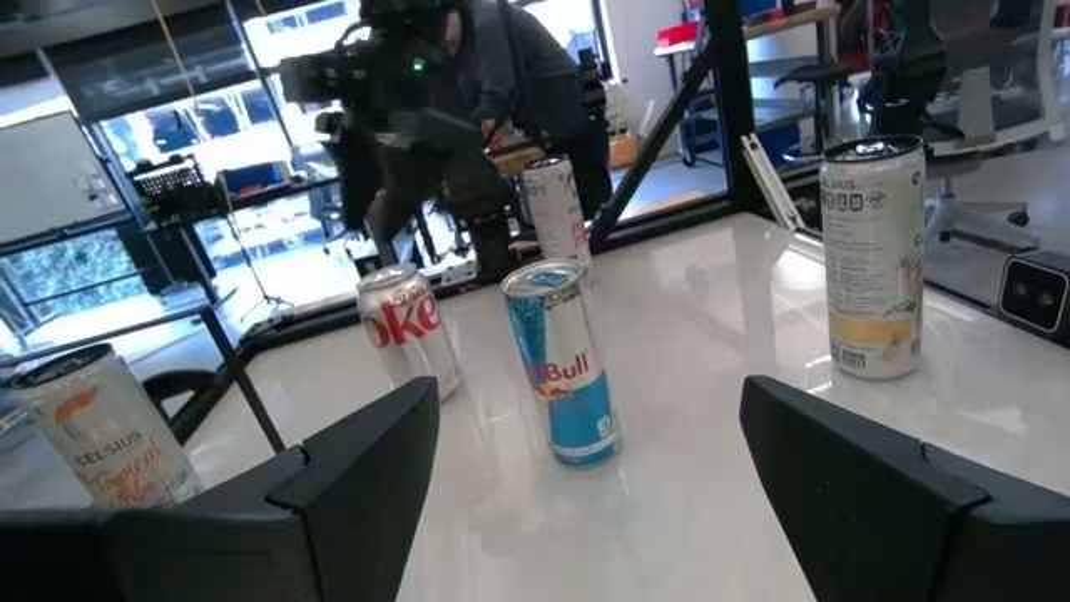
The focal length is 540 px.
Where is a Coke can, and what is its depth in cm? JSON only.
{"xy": [407, 325], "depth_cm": 46.0}
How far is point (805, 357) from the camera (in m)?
0.428
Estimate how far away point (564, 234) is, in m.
0.636
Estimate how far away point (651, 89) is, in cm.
416.7
